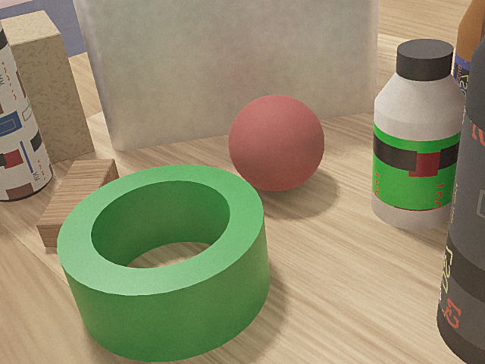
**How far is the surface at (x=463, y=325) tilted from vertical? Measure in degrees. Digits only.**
0

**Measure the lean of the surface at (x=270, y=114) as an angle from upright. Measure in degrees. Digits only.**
65

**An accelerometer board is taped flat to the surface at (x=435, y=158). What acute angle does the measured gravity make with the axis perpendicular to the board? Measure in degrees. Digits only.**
90

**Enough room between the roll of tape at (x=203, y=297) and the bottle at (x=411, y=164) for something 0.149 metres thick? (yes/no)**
No.

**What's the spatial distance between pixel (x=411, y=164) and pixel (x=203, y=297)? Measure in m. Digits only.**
0.144

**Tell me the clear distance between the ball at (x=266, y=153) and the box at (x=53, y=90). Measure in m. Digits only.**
0.135

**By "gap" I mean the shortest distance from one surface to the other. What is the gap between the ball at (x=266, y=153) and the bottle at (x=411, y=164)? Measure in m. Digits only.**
0.035

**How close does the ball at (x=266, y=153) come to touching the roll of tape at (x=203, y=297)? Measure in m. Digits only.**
0.028

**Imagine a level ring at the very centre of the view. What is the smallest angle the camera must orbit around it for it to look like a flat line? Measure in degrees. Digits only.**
34

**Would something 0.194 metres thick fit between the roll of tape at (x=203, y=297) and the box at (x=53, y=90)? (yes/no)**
No.

